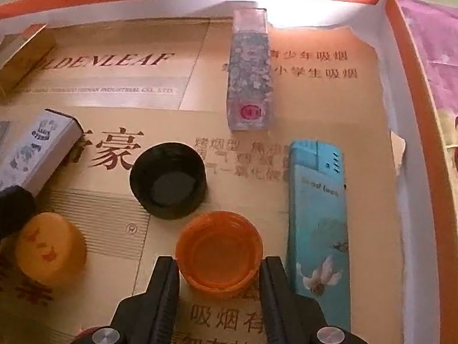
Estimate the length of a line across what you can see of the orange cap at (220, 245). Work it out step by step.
Physical size ~ 3.1 cm
Edges: (206, 296), (230, 212)
Apparent size = sqrt((230 - 206)**2 + (296 - 212)**2) = 87 px
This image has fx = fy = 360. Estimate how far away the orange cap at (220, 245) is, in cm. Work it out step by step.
Depth = focal length * physical size / apparent size = 360 * 3.1 / 87 = 12.8 cm
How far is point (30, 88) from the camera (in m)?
0.200
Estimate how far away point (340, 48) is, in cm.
19.1
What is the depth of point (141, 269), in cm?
13.5
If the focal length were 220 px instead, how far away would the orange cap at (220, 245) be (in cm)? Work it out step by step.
Depth = focal length * physical size / apparent size = 220 * 3.1 / 87 = 7.8 cm
